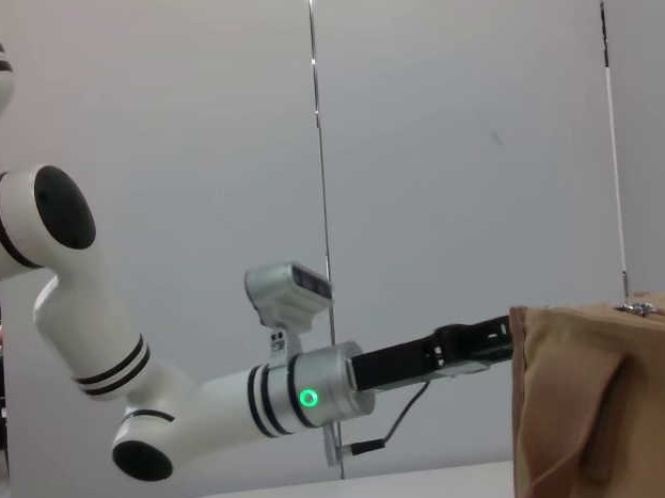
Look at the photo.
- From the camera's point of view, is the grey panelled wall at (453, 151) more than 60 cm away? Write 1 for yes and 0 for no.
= 1
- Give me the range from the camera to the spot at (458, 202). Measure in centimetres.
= 86.7
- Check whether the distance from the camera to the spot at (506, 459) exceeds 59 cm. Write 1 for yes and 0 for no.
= 1
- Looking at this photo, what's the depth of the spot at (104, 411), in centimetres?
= 81.9
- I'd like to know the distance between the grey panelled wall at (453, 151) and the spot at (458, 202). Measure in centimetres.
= 6.8
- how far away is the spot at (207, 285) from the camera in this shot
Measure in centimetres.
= 83.9
